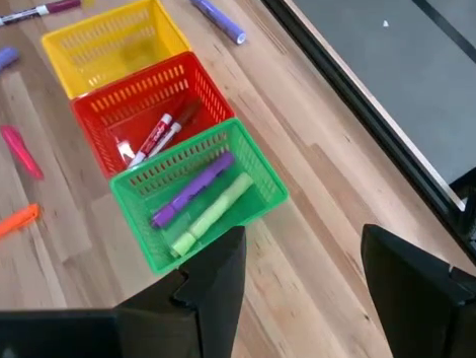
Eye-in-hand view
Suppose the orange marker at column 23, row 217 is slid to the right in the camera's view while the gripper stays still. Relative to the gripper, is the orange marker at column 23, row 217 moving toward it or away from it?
Toward it
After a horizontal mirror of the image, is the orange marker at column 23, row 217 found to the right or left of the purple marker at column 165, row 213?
Right
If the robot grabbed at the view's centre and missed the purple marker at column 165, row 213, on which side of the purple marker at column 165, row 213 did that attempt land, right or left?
Right
